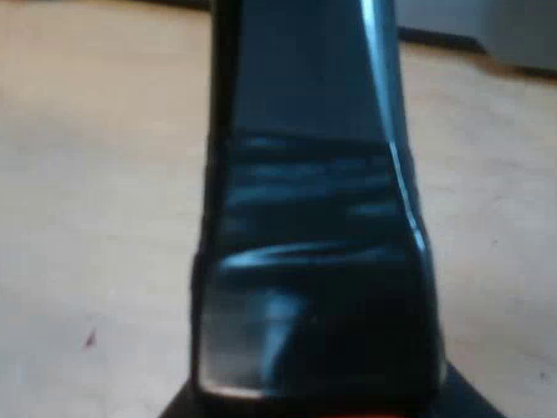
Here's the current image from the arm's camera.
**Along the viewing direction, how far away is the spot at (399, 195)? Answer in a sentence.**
The range from the camera to the spot at (399, 195) is 8.1cm.

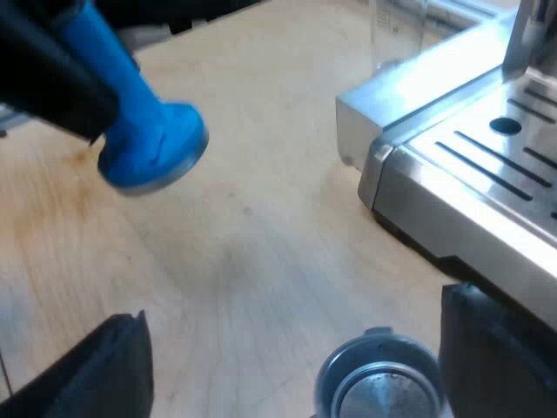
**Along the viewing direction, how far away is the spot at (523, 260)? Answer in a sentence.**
The range from the camera to the spot at (523, 260) is 25.8cm.

